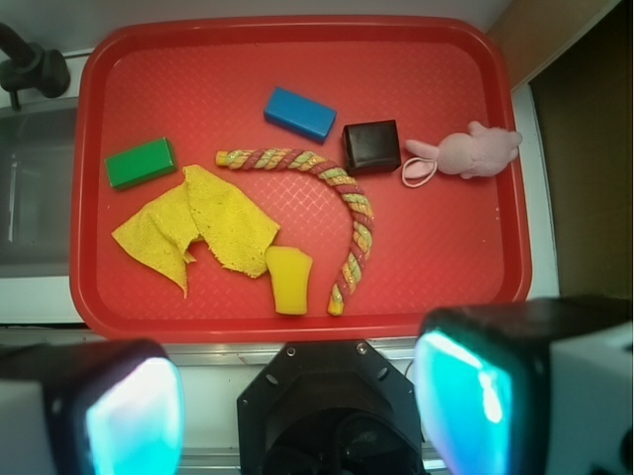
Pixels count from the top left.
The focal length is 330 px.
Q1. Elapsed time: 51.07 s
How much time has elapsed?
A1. 51.07 s

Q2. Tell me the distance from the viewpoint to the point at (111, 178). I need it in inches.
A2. 11.4 inches

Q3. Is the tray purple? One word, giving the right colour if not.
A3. Red

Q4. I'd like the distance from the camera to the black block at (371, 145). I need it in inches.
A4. 11.2 inches

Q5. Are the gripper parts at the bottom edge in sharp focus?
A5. No, the gripper parts at the bottom left and right are blurry.

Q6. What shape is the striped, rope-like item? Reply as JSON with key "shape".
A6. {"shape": "curved"}

